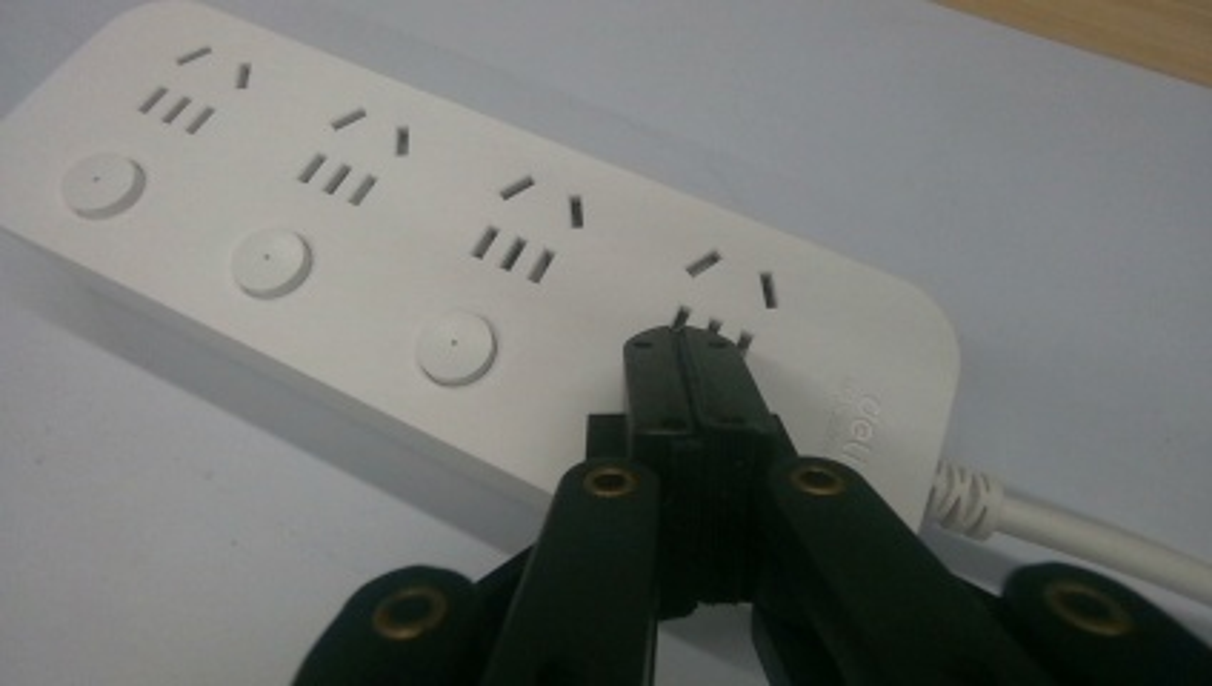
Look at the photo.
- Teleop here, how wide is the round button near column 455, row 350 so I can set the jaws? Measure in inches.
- 0.6 in, roughly.
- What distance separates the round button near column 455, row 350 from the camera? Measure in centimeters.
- About 11.3 cm.
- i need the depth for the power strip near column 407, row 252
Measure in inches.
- Looks like 4.8 in.
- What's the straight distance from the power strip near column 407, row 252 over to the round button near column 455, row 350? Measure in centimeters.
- Just about 2.4 cm.
